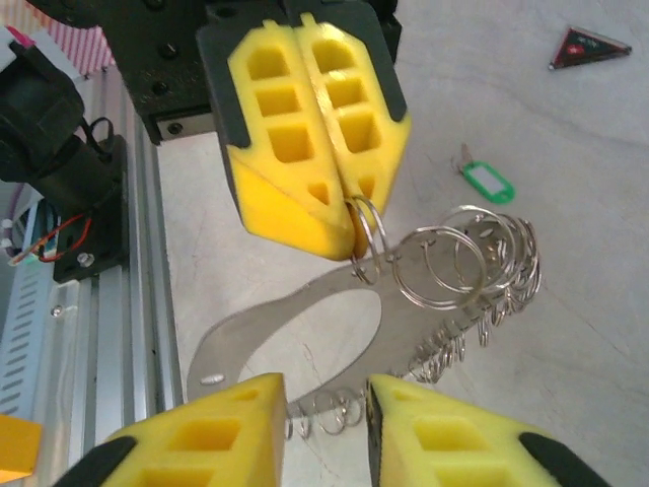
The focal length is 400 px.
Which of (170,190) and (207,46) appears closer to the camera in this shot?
(207,46)

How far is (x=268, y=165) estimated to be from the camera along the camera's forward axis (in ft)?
0.322

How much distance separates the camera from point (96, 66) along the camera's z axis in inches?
24.07

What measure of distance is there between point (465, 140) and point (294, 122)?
0.292m

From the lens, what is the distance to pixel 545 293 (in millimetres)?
258

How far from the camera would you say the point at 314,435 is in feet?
0.788

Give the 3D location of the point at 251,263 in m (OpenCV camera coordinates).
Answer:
(-0.056, 0.015, 0.327)

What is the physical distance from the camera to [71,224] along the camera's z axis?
15.35 inches

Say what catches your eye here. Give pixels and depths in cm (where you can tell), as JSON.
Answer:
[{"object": "small split ring", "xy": [365, 250]}, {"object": "keyring", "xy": [289, 318]}, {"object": "green-headed key", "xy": [488, 183], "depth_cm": 31.7}]

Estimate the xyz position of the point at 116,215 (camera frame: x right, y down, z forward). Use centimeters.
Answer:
(-19.7, -2.8, 38.4)

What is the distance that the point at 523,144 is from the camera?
1.099ft

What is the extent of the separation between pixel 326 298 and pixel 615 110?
292mm

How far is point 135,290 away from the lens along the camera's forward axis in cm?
33.9

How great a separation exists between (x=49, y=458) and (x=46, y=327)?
11.3 centimetres

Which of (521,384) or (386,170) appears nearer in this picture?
(386,170)

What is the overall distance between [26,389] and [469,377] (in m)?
0.325

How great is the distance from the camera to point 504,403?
0.227 m

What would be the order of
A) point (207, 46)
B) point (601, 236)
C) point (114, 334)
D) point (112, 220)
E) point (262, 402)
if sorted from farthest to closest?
1. point (112, 220)
2. point (114, 334)
3. point (601, 236)
4. point (207, 46)
5. point (262, 402)
